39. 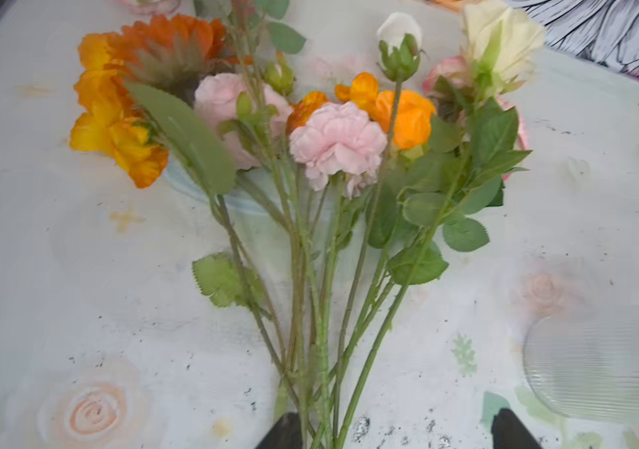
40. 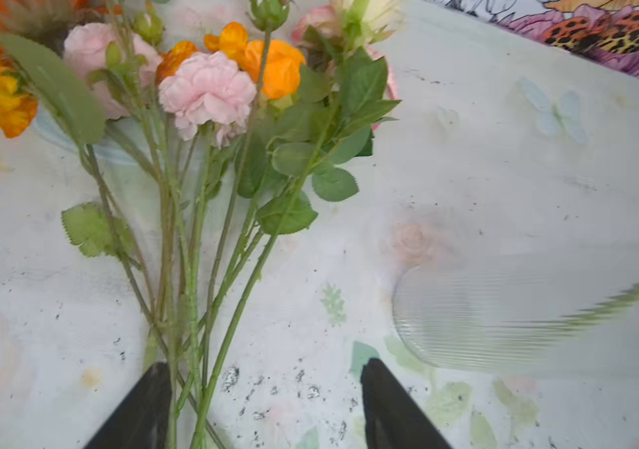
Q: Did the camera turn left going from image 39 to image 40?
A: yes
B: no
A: B
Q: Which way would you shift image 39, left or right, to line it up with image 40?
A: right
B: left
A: B
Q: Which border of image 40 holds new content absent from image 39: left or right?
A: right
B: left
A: A
